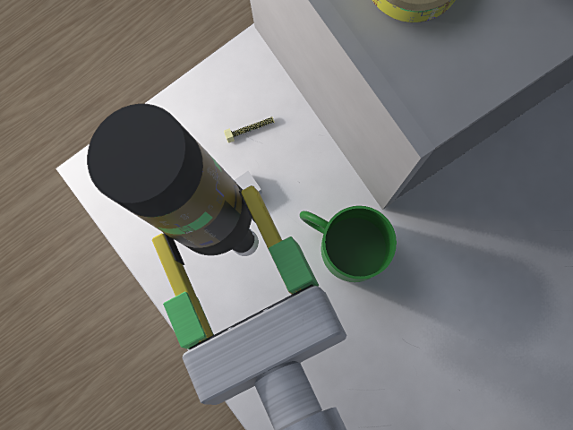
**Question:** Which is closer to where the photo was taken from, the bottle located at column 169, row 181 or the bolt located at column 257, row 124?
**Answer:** bottle

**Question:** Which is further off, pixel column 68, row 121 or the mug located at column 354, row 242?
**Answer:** pixel column 68, row 121

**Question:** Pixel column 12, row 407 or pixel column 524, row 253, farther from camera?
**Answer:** pixel column 12, row 407

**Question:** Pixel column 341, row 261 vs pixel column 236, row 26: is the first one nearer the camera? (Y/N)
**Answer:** Y

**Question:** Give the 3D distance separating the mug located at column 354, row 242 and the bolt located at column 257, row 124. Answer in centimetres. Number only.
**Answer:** 19.6

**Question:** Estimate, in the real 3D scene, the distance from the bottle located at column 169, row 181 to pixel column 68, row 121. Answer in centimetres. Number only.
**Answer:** 127.7

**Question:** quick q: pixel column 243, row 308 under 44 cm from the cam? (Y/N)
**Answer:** N

